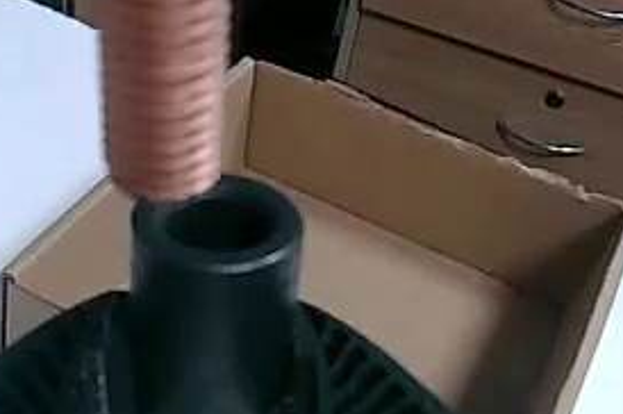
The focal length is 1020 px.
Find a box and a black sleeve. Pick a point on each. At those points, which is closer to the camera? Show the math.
Box: at (449, 246), depth ≈ 39.6 cm
Black sleeve: at (217, 346), depth ≈ 11.8 cm
Compare the depths: 11.8 < 39.6
Closer to the camera: black sleeve
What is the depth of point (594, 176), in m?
1.276
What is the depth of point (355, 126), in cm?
39.2
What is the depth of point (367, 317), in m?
0.367
